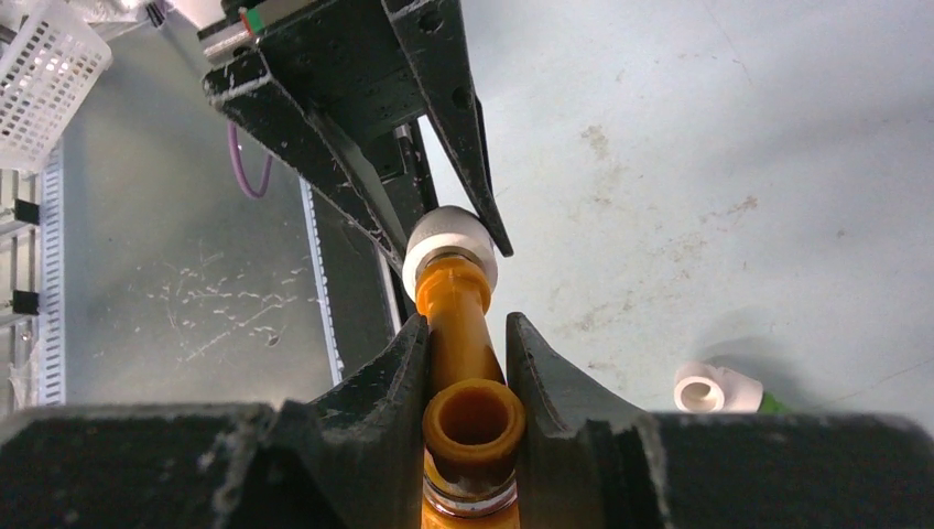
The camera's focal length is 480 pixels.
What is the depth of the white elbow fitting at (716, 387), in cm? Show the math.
True span ~ 6.5 cm
Opposite edges: (675, 387), (762, 387)
Apparent span = 762 - 675 = 87 px
Distance = focal length * true span / apparent span = 480 * 6.5 / 87 = 35.9 cm
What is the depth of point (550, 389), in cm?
8.6
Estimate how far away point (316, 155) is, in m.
0.166
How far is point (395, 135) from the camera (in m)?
0.501
